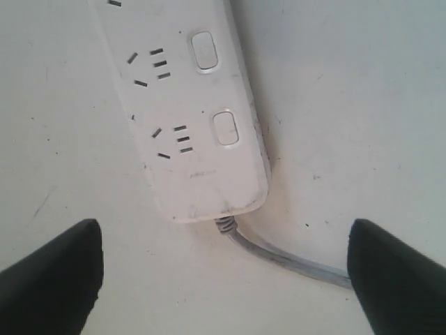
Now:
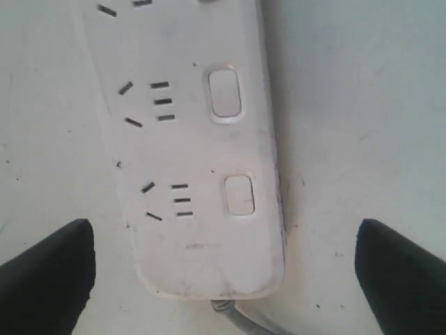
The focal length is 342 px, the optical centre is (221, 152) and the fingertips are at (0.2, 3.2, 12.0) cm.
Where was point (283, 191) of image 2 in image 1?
[264, 130]
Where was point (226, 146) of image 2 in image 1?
[211, 91]
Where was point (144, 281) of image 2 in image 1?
[163, 211]
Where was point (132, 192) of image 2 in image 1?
[145, 139]
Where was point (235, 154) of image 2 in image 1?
[218, 96]
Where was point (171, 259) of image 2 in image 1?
[180, 188]
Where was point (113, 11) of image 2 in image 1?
[119, 3]
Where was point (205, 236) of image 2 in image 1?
[203, 165]
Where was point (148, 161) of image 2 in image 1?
[154, 112]
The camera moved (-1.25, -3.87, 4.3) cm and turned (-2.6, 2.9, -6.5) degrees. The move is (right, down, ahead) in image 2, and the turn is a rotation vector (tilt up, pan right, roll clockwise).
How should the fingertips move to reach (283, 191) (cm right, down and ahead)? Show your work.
Match in image 1: (264, 130)
Lens distortion: small
Without the rotation = (264, 130) rotated by (2.6, -2.9, 6.5) degrees = (250, 119)
Disparity in y = 119 - 191 = -72 px
Pixels from centre = 119 - 152 = -33 px
Depth = (focal length · move down - pixels from centre · move ahead) / disparity = (342 · (-3.87) - (-33) · 4.3) / (-72) = (-1323.54 - (-141.9)) / (-72) = -1181.64 / (-72) = 16.4 cm
Right of the camera = (x - centre x) · depth / focal length = (283 - 221) · 16.4 / 342 = 3.0 cm
Down from the camera = (y - centre y) · depth / focal length = (191 - 152) · 16.4 / 342 = 1.9 cm
Offset = (right, down, depth) - fingertips = (3.0, 1.9, 16.4) - (0.2, 3.2, 12.0) = (2.8, -1.3, 4.4) cm
Between the fingers? no
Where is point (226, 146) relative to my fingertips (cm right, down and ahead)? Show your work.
Match in image 1: (211, 91)
Lens distortion: small
Without the rotation = (211, 91) rotated by (2.6, -2.9, 6.5) degrees = (201, 73)
Disparity in y = 73 - 146 = -73 px
Pixels from centre = 73 - 152 = -79 px
Depth = (focal length · move down - pixels from centre · move ahead) / disparity = (342 · (-3.87) - (-79) · 4.3) / (-73) = (-1323.54 - (-339.7)) / (-73) = -983.84 / (-73) = 13.5 cm
Right of the camera = (x - centre x) · depth / focal length = (226 - 221) · 13.5 / 342 = 0.2 cm
Down from the camera = (y - centre y) · depth / focal length = (146 - 152) · 13.5 / 342 = -0.2 cm
Offset = (right, down, depth) - fingertips = (0.2, -0.2, 13.5) - (0.2, 3.2, 12.0) = (0.0, -3.4, 1.5) cm
Between the fingers? no
